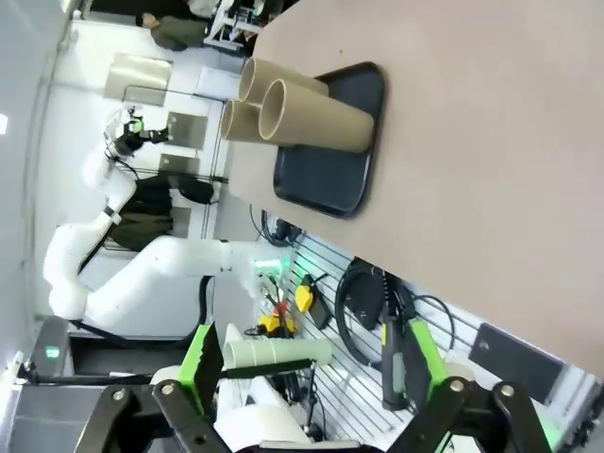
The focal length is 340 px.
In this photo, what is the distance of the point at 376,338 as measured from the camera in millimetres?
667

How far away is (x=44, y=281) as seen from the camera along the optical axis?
11.689 feet

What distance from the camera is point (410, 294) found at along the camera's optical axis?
60.4cm

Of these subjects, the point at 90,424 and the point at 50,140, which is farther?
the point at 50,140

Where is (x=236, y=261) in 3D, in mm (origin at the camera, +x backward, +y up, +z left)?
(-987, -72, 196)

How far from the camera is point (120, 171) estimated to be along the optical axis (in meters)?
0.928

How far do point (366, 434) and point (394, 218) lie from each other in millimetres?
503

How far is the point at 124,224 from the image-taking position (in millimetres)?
3700

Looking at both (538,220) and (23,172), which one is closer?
(538,220)

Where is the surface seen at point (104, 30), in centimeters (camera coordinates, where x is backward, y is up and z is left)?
(-316.6, 256.6, 246.8)

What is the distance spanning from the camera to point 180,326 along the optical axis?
4.351m

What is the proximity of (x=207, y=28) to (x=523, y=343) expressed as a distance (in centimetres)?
416.9

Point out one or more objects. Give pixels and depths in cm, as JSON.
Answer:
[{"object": "cups", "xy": [316, 117], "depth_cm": 43.9}]

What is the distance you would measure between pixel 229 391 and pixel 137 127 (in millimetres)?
994

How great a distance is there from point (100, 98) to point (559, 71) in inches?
175.26

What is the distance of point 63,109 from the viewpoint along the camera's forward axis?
3.228 meters

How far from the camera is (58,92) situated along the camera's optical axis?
10.281ft

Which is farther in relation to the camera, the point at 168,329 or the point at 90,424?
the point at 168,329
